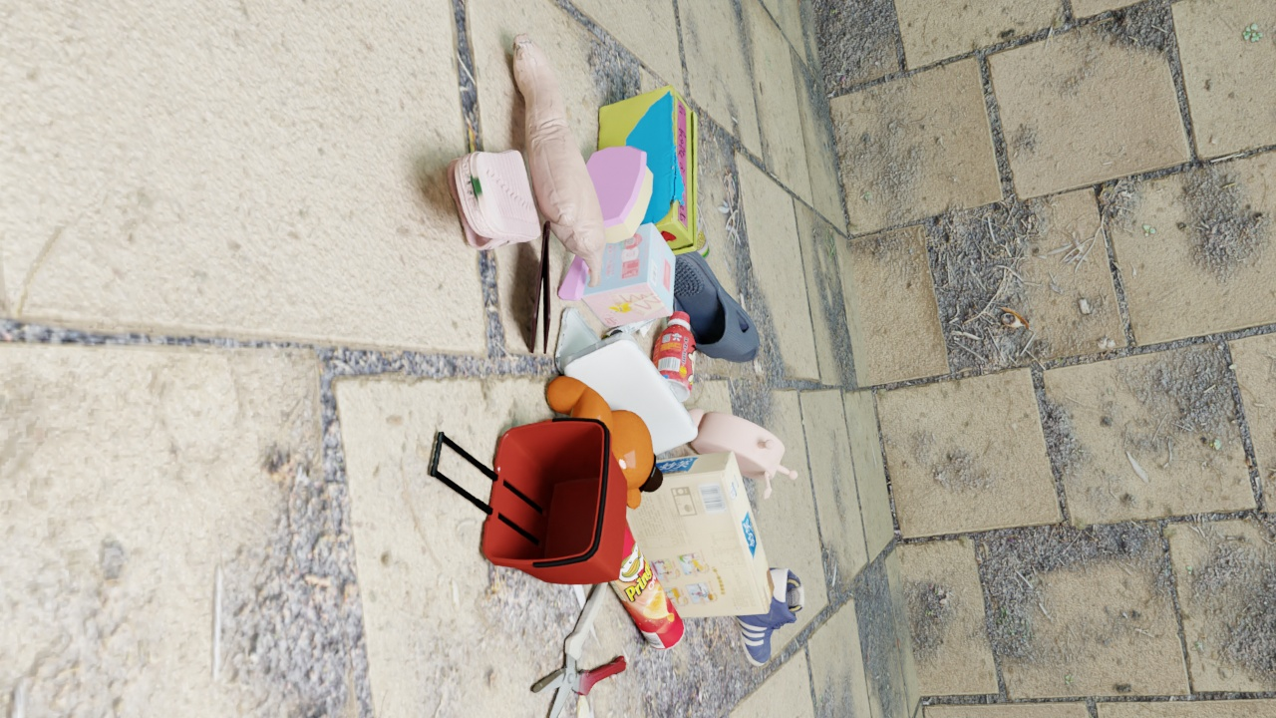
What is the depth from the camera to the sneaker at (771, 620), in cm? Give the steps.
Edge pixels: (797, 575), (745, 652)
True span across the line of sight ≈ 14.5 cm
Apparent span = √((797 − 745)² + (652 − 575)²) = 93 px
Focal length ≈ 910 px
Distance from the camera = focal length × true span ÷ apparent span = 910 × 14.5 ÷ 93 = 141.9 cm
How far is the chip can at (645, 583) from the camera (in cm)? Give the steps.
Edge pixels: (624, 537), (681, 639)
True span across the line of sight ≈ 13.7 cm
Apparent span = √((681 − 624)² + (639 − 537)²) = 117 px
Distance from the camera = focal length × true span ÷ apparent span = 910 × 13.7 ÷ 117 = 106.6 cm
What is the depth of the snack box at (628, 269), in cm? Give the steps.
Edge pixels: (640, 225), (640, 323)
True span across the line of sight ≈ 12.4 cm
Apparent span = 323 − 225 = 98 px
Distance from the camera = focal length × true span ÷ apparent span = 910 × 12.4 ÷ 98 = 115.1 cm
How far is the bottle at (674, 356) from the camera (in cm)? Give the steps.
Edge pixels: (685, 312), (678, 400)
True span across the line of sight ≈ 12.6 cm
Apparent span = √((685 − 678)² + (400 − 312)²) = 88 px
Distance from the camera = focal length × true span ÷ apparent span = 910 × 12.6 ÷ 88 = 130.3 cm
